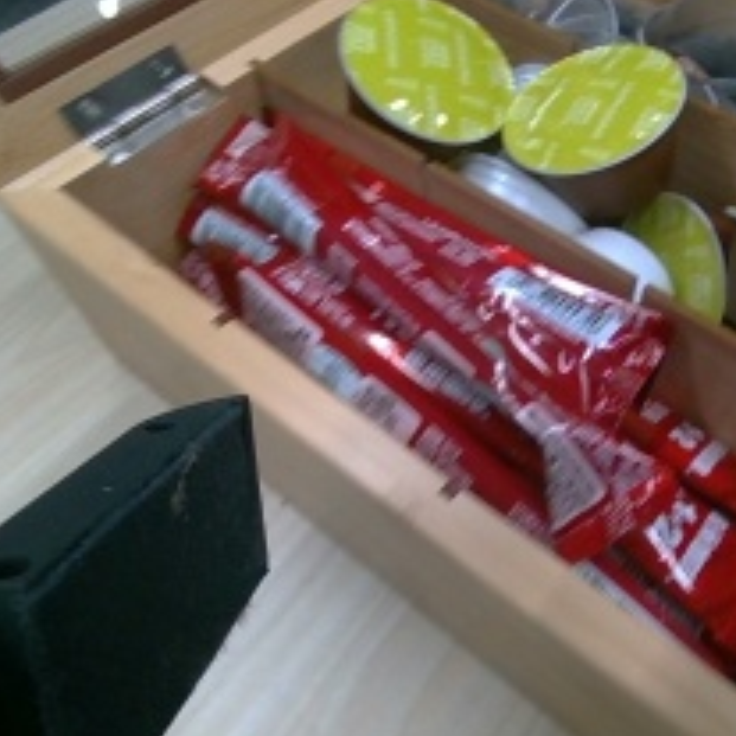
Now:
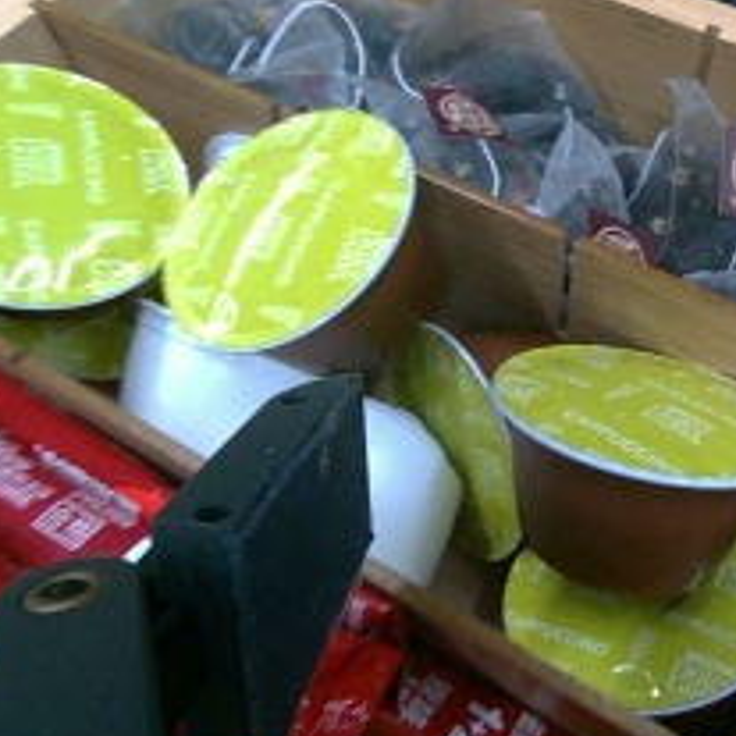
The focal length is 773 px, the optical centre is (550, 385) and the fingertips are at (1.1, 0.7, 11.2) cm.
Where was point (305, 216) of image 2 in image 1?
[610, 100]
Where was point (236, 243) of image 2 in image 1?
[559, 114]
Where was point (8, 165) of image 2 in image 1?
[420, 52]
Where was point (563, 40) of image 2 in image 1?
out of view
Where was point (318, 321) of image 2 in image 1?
[620, 158]
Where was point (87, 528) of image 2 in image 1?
[470, 257]
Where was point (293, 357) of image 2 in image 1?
[570, 198]
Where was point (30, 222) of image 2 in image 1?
[430, 87]
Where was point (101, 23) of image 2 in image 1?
out of view
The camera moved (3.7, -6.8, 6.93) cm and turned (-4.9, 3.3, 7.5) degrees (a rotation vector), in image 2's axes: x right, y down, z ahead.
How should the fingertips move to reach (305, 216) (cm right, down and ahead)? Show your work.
In image 1: (610, 100)
Lens distortion: small
Without the rotation = (610, 100) rotated by (4.9, -3.3, -7.5) degrees = (523, 20)
Parallax in x = 523 - 305 = 218 px
Pixels from centre = 523 - 550 = -27 px
Depth = (focal length * move right - pixels from centre * move ahead) / parallax = (773 * 3.7 - (-27) * 6.93) / 218 = (2860.1 - (-187.11)) / 218 = 3047.21 / 218 = 14.0 cm
Right of the camera = (x - centre x) * depth / focal length = (305 - 550) * 14.0 / 773 = -4.4 cm
Down from the camera = (y - centre y) * depth / focal length = (216 - 385) * 14.0 / 773 = -3.1 cm
From the fingertips = (right, down, depth) - fingertips = (-4.4, -3.1, 14.0) - (1.1, 0.7, 11.2) = (-5.5, -3.8, 2.8) cm
Between the fingers? no
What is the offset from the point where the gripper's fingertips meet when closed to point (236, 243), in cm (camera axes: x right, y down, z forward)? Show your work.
In image 1: (559, 114)
Lens distortion: small
Without the rotation = (559, 114) rotated by (4.9, -3.3, -7.5) degrees = (473, 41)
Parallax in x = 473 - 236 = 237 px
Pixels from centre = 473 - 550 = -77 px
Depth = (focal length * move right - pixels from centre * move ahead) / parallax = (773 * 3.7 - (-77) * 6.93) / 237 = (2860.1 - (-533.61)) / 237 = 3393.71 / 237 = 14.3 cm
Right of the camera = (x - centre x) * depth / focal length = (236 - 550) * 14.3 / 773 = -5.8 cm
Down from the camera = (y - centre y) * depth / focal length = (243 - 385) * 14.3 / 773 = -2.6 cm
From the fingertips = (right, down, depth) - fingertips = (-5.8, -2.6, 14.3) - (1.1, 0.7, 11.2) = (-6.9, -3.3, 3.1) cm
Between the fingers? no
